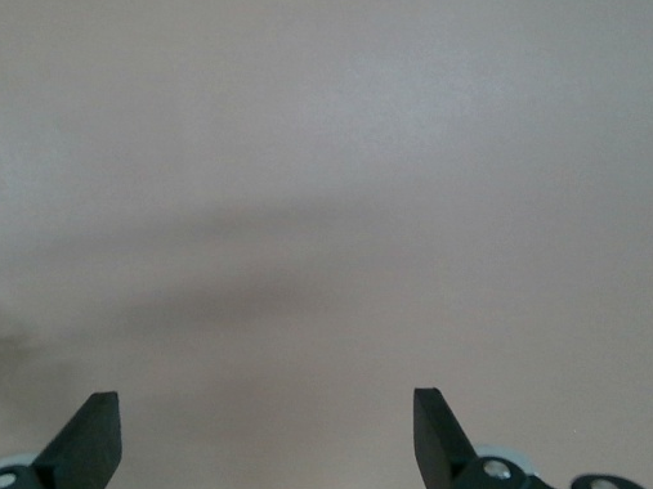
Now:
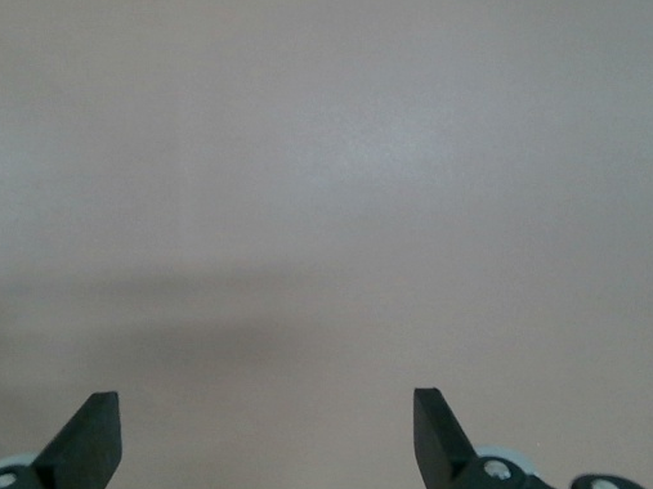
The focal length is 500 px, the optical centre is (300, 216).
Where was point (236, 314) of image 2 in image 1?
[261, 324]
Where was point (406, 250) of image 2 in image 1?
[428, 247]
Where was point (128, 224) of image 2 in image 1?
[146, 244]
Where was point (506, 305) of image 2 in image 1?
[536, 295]
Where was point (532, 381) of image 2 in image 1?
[567, 369]
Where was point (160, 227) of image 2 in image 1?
[178, 244]
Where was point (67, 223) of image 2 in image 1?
[87, 247]
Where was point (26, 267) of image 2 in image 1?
[53, 293]
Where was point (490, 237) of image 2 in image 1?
[515, 227]
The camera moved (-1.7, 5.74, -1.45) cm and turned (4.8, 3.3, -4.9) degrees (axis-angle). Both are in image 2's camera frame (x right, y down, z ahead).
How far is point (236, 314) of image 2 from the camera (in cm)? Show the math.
Same point in image 1: (261, 324)
Lens distortion: small
Without the rotation = (261, 324) rotated by (-4.8, -3.3, 4.9) degrees = (220, 364)
Shift in y = 364 - 314 = 50 px
Pixels from centre = 364 - 216 = 148 px
Depth = (focal length × move down - pixels from centre × move ahead) / shift = (500 × 5.74 - 148 × (-1.45)) / 50 = (2870 - (-214.6)) / 50 = 3084.6 / 50 = 61.7 cm
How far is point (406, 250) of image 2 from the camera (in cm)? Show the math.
Same point in image 1: (428, 247)
Lens distortion: small
Without the rotation = (428, 247) rotated by (-4.8, -3.3, 4.9) degrees = (394, 298)
Shift in y = 298 - 250 = 48 px
Pixels from centre = 298 - 216 = 82 px
Depth = (focal length × move down - pixels from centre × move ahead) / shift = (500 × 5.74 - 82 × (-1.45)) / 48 = (2870 - (-118.9)) / 48 = 2988.9 / 48 = 62.3 cm
